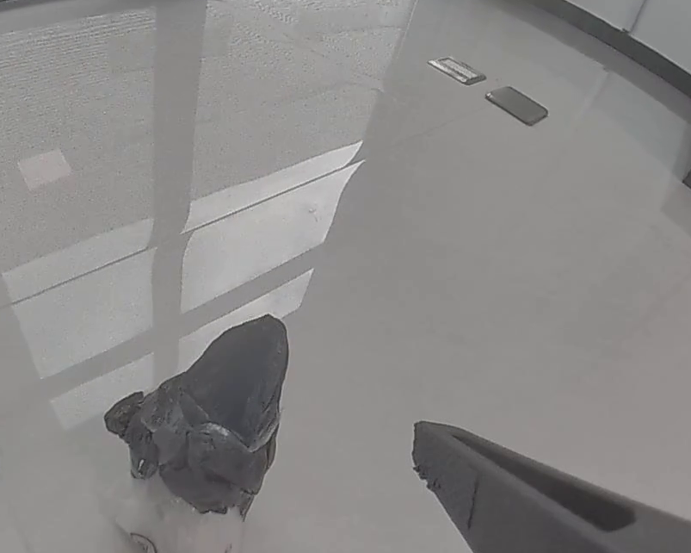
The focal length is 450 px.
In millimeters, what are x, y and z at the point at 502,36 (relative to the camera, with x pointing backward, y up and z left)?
(-1393, 762, -564)

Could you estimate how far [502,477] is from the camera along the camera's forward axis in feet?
0.261

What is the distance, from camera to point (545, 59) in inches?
53.29

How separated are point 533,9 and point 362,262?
2.138m

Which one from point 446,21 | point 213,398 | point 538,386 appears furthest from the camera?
point 446,21

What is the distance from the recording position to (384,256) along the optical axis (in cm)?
54.4

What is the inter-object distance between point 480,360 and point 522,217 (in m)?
0.295

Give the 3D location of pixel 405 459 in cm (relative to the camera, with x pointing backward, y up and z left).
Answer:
(-39.1, -15.7, -5.7)

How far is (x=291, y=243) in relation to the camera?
0.512 m

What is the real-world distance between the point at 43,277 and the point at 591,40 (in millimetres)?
2369

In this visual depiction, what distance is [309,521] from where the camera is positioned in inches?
13.08

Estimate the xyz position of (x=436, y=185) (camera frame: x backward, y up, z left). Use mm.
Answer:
(-675, 131, -139)

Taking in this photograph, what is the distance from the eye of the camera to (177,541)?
243 mm

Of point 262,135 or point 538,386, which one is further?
point 262,135

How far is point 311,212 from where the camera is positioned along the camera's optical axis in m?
0.555

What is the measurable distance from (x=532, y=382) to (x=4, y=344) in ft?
1.729

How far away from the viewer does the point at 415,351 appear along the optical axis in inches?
18.43

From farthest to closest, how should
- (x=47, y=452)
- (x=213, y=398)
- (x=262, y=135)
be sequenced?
(x=262, y=135), (x=47, y=452), (x=213, y=398)

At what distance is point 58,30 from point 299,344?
820 millimetres

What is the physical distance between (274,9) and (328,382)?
100.0 cm

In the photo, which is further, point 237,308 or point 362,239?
point 362,239

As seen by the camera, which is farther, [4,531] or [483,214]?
[483,214]

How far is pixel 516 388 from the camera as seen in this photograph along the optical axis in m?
0.479
